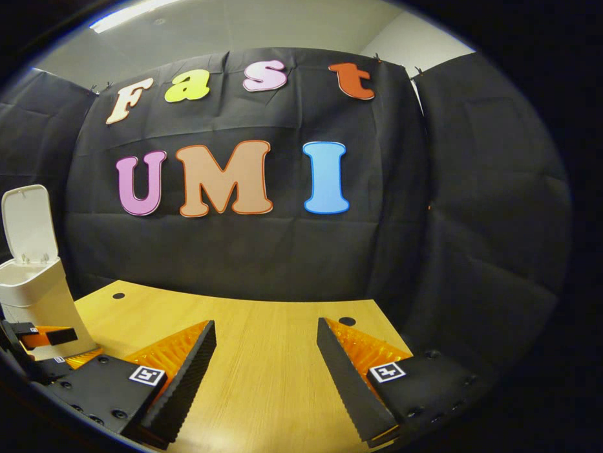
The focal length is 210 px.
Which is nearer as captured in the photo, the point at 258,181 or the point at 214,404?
the point at 214,404

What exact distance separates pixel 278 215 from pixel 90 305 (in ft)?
2.662

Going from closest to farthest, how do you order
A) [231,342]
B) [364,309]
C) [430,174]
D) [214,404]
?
1. [214,404]
2. [231,342]
3. [364,309]
4. [430,174]

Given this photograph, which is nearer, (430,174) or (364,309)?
(364,309)

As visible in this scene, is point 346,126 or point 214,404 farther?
point 346,126

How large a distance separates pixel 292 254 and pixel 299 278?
107 millimetres

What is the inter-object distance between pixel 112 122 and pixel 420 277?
1805 mm

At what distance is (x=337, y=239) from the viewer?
751mm

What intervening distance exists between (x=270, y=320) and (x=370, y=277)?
0.419m

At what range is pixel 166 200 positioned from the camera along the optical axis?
720mm

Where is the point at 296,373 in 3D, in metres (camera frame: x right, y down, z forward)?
(0.008, 0.338, 0.340)

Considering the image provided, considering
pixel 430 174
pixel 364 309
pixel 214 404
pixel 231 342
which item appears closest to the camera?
pixel 214 404

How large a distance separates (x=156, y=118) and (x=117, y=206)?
52.2 cm

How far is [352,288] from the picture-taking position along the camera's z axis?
0.768 metres

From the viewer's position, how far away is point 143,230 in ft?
2.338

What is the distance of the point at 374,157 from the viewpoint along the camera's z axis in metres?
0.744

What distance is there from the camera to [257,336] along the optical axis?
1.554 feet

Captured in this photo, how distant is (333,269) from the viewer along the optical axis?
75.8 centimetres

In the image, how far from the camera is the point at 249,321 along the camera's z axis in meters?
0.544

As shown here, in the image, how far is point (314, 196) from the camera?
0.744m

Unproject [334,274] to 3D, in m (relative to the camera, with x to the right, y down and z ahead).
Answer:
(0.125, 0.192, 0.759)

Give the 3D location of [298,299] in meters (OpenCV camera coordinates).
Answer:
(-0.002, 0.308, 0.763)

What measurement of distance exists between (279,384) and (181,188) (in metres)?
0.796
